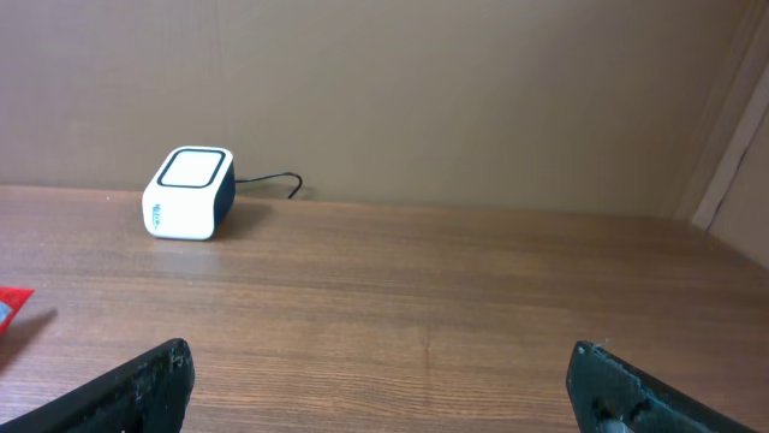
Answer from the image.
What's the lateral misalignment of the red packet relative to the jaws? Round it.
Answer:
0.32 metres to the left
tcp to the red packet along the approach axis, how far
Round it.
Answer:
0.21 metres
